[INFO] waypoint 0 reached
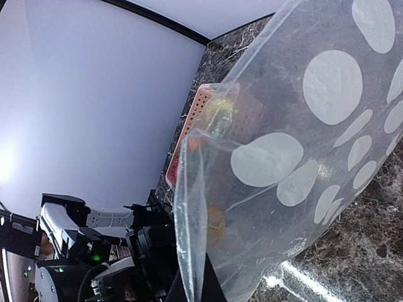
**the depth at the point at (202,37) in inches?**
34.8 inches

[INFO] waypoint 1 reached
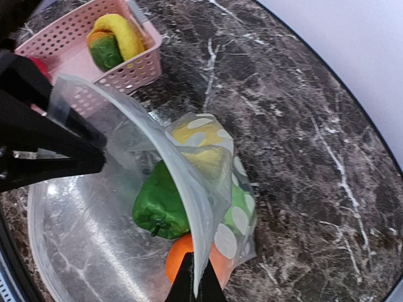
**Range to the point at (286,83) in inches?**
14.0 inches

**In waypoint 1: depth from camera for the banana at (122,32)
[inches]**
12.0 inches

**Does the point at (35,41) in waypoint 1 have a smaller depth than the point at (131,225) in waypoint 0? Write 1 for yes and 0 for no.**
1

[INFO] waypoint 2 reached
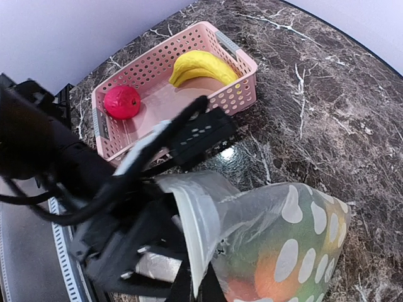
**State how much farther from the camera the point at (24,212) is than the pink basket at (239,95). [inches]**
6.1 inches

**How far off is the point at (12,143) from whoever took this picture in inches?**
3.4 inches

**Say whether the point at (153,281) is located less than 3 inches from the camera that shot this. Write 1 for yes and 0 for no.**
0

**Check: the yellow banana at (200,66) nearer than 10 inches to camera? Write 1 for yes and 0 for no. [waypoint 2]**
0

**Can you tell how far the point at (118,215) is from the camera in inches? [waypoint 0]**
23.7 inches

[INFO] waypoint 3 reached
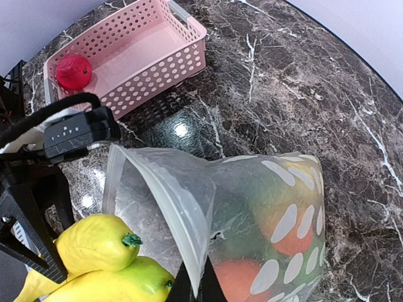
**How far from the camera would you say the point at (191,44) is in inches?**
11.7 inches

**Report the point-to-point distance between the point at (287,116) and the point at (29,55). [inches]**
32.0 inches

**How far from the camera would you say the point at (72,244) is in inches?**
4.1 inches

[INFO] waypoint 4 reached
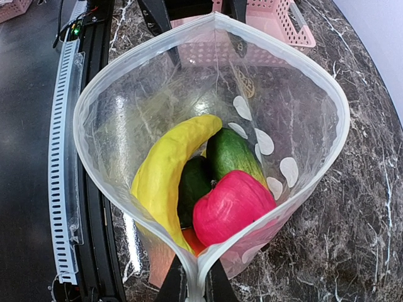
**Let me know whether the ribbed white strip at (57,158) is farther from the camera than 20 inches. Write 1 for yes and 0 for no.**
0

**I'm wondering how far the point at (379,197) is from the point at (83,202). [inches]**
23.1 inches

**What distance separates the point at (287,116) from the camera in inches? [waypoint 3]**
12.8 inches

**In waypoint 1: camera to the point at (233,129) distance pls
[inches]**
13.1 inches

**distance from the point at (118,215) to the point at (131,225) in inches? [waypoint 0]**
2.9 inches

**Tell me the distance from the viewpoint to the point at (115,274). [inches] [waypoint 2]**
4.1 inches

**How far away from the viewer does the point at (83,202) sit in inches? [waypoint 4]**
13.0 inches

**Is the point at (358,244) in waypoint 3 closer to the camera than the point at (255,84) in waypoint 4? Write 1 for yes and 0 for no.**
0

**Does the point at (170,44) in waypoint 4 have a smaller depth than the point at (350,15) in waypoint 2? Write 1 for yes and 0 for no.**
1

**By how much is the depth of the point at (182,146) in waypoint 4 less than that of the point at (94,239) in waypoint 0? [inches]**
2.9 inches

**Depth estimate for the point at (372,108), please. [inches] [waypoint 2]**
11.4 inches

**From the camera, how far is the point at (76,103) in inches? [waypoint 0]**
29.4 inches

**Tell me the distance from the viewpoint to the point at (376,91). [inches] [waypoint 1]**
12.2 inches

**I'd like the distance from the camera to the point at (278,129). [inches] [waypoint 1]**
13.1 inches

